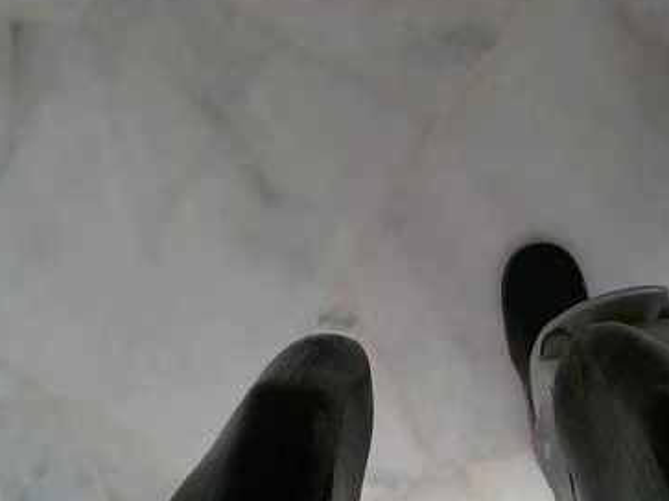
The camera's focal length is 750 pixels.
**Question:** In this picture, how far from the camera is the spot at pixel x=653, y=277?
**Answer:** 61.2 cm

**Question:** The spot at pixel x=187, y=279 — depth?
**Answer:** 69.3 cm

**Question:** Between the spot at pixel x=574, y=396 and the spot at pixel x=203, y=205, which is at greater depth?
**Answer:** the spot at pixel x=203, y=205

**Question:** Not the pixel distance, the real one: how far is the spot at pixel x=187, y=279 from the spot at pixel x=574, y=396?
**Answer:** 62.2 cm

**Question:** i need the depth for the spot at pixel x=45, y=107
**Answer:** 72.0 cm

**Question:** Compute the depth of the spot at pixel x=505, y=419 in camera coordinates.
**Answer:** 63.5 cm

